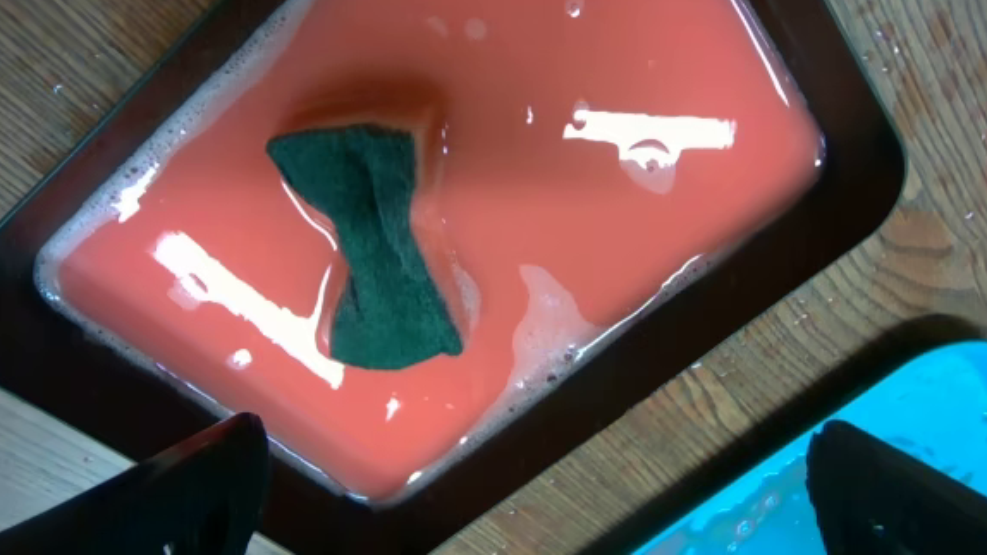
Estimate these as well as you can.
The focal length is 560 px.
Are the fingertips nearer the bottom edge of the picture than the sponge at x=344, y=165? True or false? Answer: True.
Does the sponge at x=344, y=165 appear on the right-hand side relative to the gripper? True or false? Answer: false
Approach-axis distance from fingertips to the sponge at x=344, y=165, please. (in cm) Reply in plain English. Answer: The along-axis distance from the fingertips to the sponge at x=344, y=165 works out to 9.3 cm.
